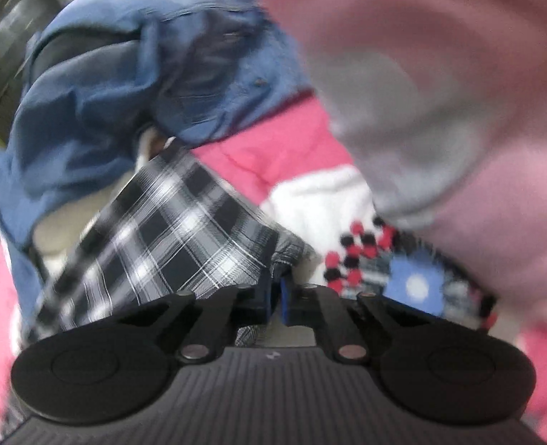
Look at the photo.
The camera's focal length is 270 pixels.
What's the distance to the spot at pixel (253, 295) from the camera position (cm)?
10.2cm
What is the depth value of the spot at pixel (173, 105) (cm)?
25.4cm
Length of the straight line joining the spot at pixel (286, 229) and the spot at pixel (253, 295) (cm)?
6.0cm
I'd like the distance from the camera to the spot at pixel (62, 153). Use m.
0.194m
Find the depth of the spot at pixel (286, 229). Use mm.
154mm
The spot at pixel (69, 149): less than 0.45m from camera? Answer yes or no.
yes
